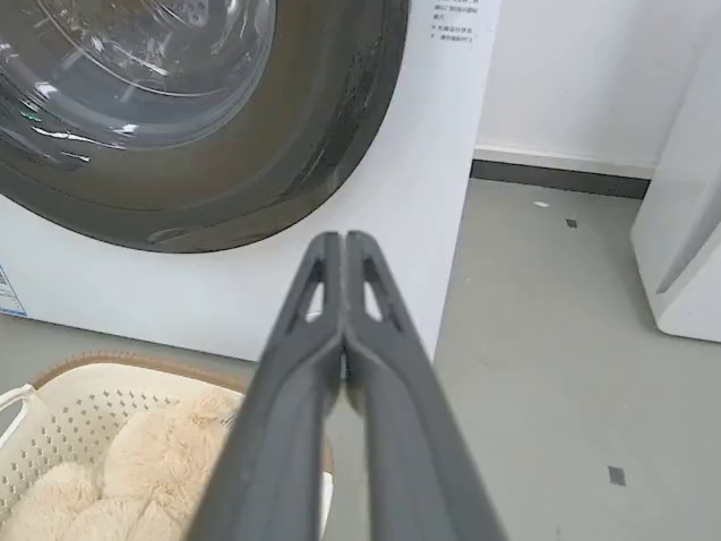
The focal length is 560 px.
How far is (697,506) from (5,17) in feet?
2.80

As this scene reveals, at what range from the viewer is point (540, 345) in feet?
2.57

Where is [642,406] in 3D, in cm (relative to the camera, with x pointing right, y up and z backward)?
(34.4, -16.5, -71.7)

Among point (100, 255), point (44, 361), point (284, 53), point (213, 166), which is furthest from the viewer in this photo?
point (44, 361)

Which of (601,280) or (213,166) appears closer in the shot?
(213,166)

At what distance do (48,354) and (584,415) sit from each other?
0.69 metres

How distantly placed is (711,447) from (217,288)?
597 millimetres

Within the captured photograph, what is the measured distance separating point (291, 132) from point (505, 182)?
28.36 inches

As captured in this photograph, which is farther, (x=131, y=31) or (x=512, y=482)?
(x=512, y=482)

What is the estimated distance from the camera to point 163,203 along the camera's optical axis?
503mm

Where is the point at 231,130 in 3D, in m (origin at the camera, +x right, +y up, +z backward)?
(-0.109, 0.118, -0.457)

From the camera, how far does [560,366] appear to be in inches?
29.88

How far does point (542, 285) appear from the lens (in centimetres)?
86.5

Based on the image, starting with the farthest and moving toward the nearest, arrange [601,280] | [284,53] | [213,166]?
[601,280] > [213,166] > [284,53]

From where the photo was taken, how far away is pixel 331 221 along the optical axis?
20.46 inches

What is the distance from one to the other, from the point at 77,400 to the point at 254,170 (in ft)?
0.99

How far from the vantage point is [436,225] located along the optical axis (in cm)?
50.2

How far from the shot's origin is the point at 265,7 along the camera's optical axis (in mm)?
423

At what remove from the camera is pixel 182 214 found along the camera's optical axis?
19.73 inches

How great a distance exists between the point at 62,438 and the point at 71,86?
0.34m

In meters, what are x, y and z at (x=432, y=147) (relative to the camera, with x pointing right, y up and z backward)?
(0.058, 0.100, -0.447)

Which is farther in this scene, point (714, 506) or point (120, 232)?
point (714, 506)

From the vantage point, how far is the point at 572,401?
2.366 feet
